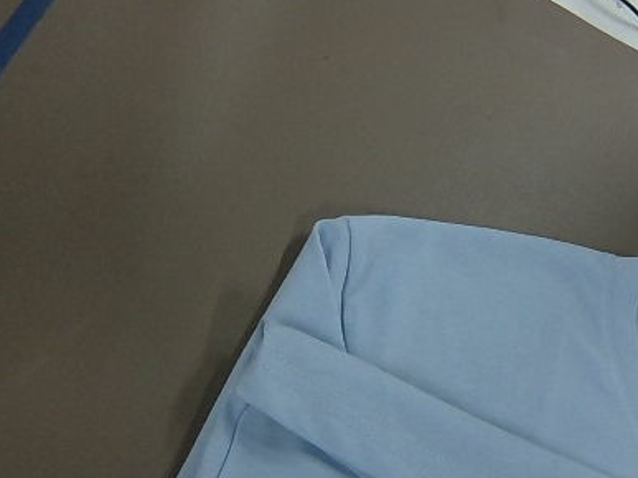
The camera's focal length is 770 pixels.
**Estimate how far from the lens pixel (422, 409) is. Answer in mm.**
Around 317 mm.

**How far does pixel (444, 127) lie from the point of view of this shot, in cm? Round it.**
The depth is 38 cm.

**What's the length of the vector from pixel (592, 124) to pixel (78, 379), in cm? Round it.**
Straight line: 29 cm.

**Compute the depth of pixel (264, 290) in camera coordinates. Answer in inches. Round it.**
It's roughly 12 in from the lens.

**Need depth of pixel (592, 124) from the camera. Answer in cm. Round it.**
It's 41 cm away.

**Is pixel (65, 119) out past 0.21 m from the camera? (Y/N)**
Y

